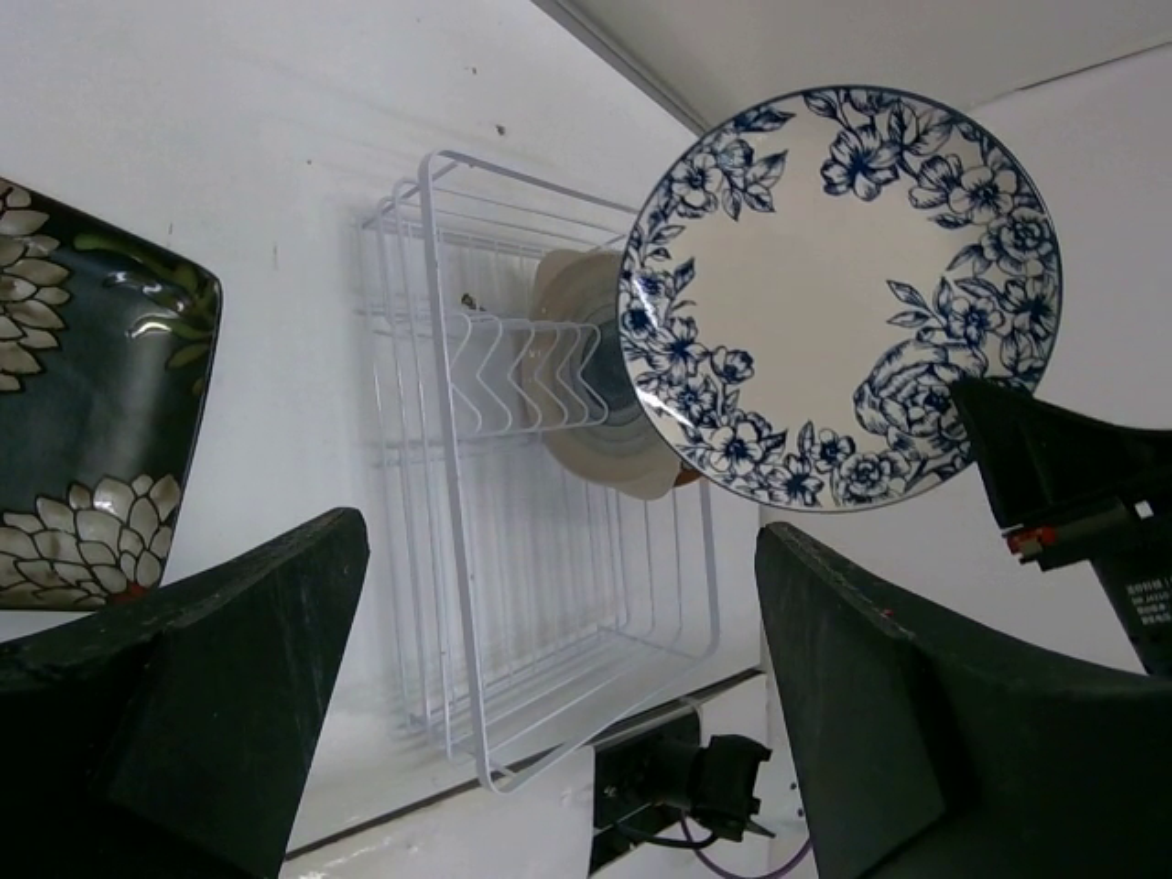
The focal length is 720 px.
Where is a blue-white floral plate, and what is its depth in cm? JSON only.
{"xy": [845, 255], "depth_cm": 36.8}
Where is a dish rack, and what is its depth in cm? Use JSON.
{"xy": [555, 596], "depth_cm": 66.4}
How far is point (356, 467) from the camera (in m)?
0.501
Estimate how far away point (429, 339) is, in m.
0.559
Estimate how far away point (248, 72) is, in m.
0.451
